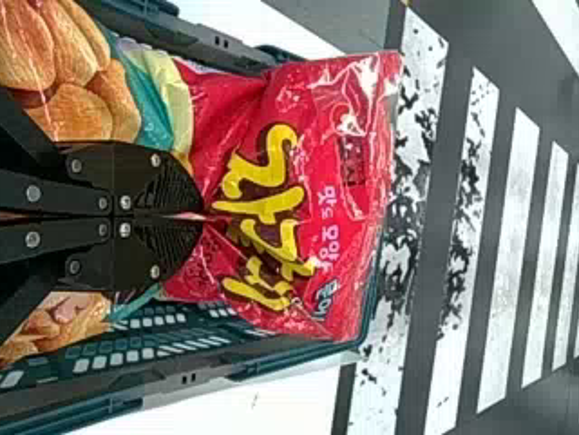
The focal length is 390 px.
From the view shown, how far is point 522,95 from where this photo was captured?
277.5cm

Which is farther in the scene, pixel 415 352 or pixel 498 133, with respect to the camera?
pixel 498 133

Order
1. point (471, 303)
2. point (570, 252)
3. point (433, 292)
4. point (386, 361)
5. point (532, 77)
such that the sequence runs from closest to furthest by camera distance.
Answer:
point (386, 361)
point (433, 292)
point (471, 303)
point (532, 77)
point (570, 252)

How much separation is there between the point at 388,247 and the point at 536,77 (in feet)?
7.32

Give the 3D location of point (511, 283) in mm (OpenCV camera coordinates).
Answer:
(1735, 519, 2915)

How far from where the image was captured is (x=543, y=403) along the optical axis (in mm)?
3798

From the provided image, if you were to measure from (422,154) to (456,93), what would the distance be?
1.630ft

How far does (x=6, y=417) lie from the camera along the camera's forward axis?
179 millimetres

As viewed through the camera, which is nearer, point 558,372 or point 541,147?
point 541,147

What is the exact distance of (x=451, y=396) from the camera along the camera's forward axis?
241.2cm

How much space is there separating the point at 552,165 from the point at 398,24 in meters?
2.52

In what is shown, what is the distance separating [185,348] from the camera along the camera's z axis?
262mm

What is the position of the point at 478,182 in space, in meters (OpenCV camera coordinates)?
(1.211, -0.226, 2.405)

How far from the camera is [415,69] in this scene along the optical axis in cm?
186.4

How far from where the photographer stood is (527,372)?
3.37 metres

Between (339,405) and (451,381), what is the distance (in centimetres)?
107.7

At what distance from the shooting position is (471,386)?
260.6 centimetres

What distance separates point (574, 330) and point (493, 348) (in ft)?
8.26

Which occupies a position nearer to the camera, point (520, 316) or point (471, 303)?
point (471, 303)

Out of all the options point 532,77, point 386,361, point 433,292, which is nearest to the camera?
point 386,361

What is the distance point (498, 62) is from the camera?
2460 millimetres

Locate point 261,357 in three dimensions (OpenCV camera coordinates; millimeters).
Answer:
(-18, 92, 259)

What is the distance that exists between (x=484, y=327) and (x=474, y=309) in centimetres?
24.4
